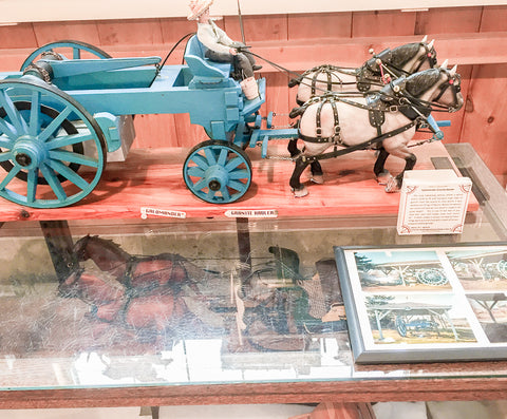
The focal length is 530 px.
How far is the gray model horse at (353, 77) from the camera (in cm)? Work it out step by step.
Endpoints: (297, 92), (436, 53)
Physical span: about 38.9 cm
Span in the image = sqrt((436 - 297)^2 + (92 - 53)^2) = 144 px
Distance = focal length * physical span / span in the image = 530 * 38.9 / 144 = 143.2 cm
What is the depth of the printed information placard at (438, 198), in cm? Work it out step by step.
Endpoints: (398, 203), (468, 203)
Physical span: about 16.0 cm
Span in the image = 468 - 398 = 70 px
Distance = focal length * physical span / span in the image = 530 * 16.0 / 70 = 121.1 cm
